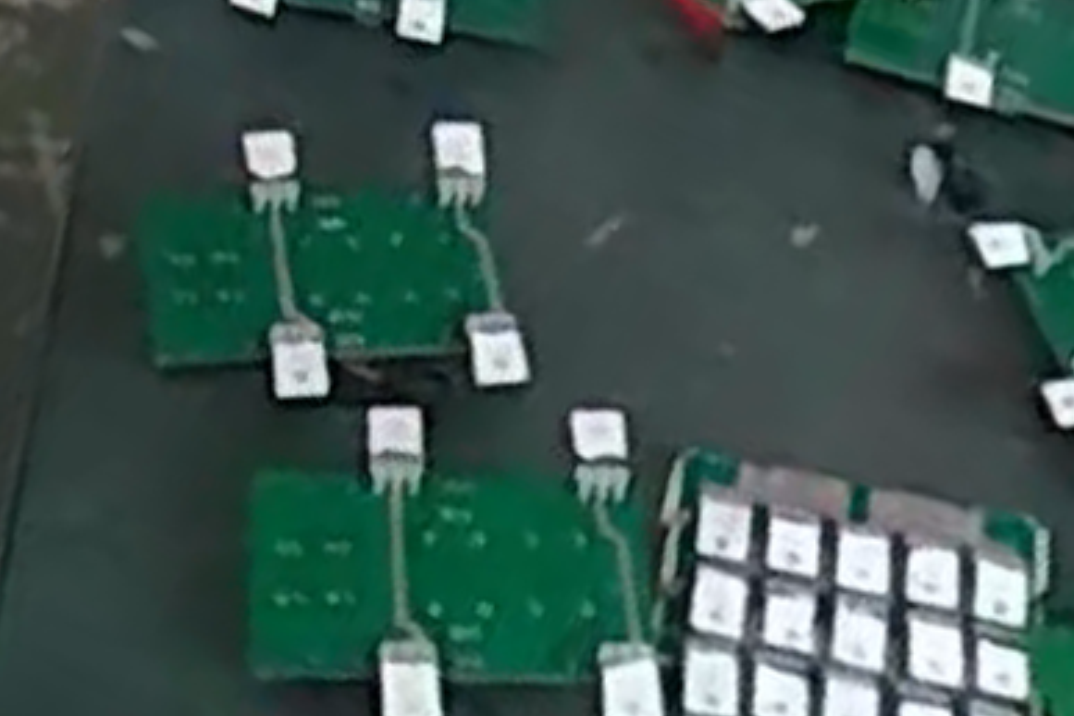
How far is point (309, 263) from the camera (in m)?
0.72
